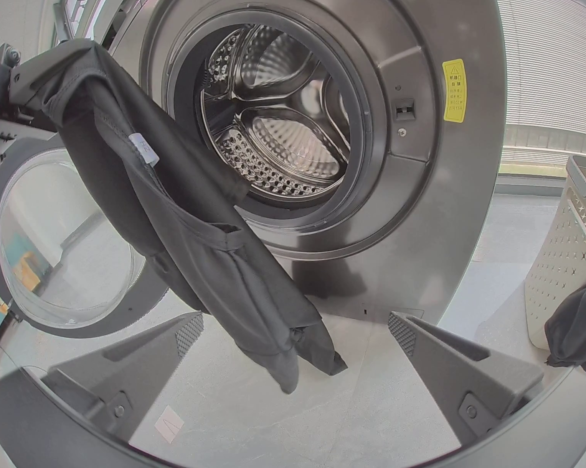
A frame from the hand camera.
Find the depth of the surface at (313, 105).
About 0.421 meters.
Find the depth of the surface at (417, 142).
About 0.162 meters.
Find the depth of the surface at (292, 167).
About 0.572 meters.
